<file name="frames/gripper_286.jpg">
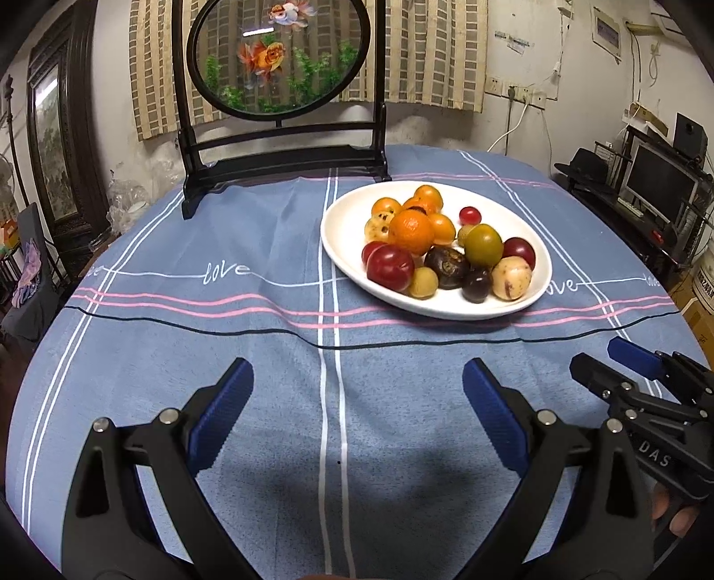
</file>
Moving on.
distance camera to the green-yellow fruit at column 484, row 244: 0.223 metres
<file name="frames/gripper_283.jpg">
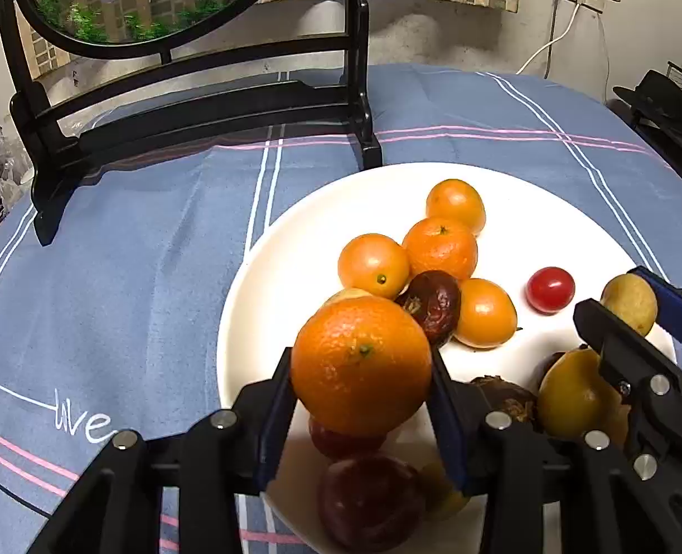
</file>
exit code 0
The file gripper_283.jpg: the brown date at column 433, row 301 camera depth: 0.147 metres
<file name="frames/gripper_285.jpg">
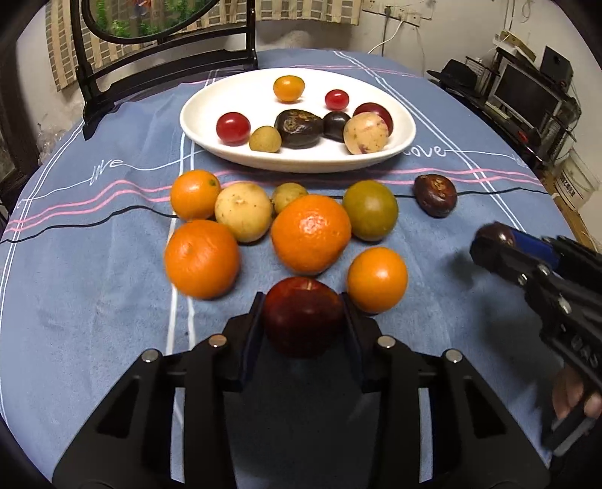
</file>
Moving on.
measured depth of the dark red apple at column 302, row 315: 0.090 metres
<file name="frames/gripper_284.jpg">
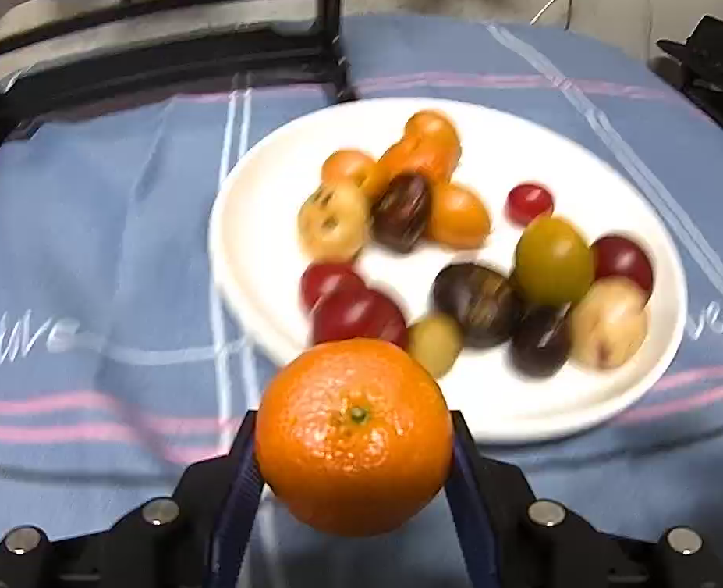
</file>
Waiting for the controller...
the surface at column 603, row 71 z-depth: 0.451 metres
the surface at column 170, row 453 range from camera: 0.177 metres
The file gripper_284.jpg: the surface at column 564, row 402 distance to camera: 0.192 metres
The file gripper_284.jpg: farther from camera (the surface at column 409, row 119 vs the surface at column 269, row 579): the surface at column 409, row 119
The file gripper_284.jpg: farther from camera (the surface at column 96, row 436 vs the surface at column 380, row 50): the surface at column 380, row 50
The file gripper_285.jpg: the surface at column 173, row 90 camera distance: 0.309 metres
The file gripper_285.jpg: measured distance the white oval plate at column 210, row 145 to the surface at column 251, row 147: 0.037 metres
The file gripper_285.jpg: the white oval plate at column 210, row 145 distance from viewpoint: 0.152 metres
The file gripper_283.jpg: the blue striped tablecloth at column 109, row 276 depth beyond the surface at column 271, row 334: 0.044 metres
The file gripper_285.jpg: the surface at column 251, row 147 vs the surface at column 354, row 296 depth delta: 0.066 metres
